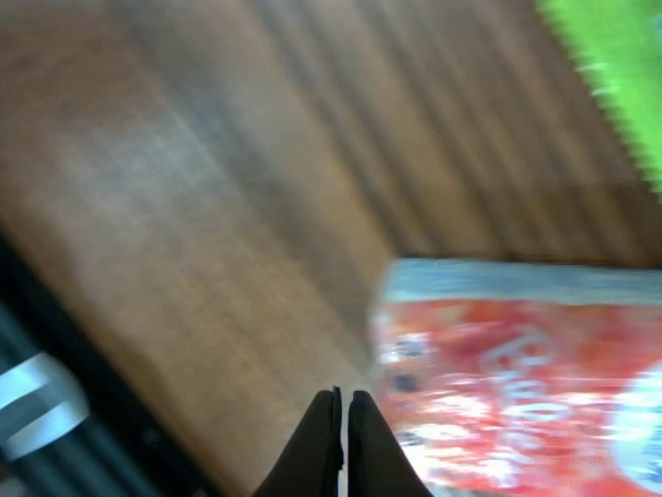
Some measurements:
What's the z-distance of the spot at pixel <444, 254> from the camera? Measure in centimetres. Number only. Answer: 12
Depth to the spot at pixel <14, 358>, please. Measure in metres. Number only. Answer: 0.15
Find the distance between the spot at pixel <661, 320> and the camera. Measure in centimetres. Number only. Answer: 9
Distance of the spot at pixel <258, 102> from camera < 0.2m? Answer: Yes
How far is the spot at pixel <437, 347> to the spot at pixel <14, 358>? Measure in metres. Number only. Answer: 0.13
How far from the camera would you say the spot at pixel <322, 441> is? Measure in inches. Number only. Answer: 3
